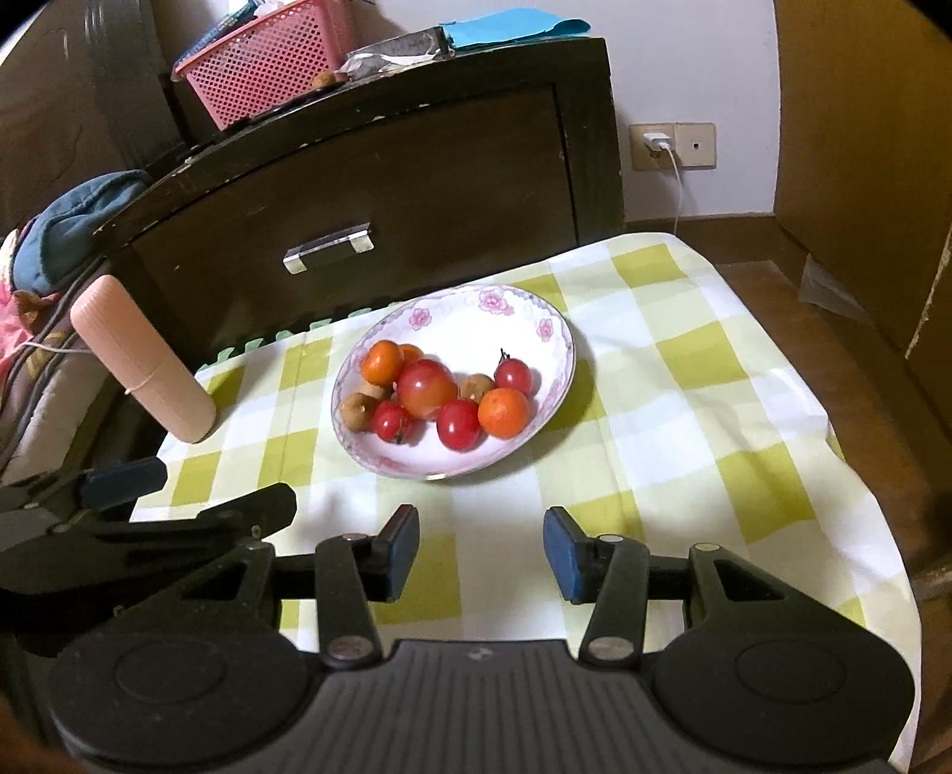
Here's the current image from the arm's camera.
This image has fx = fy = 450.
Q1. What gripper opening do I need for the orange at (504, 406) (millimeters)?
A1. 33 millimeters

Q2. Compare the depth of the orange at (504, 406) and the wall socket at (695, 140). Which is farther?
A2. the wall socket

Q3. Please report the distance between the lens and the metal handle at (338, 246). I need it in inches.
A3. 14.6 inches

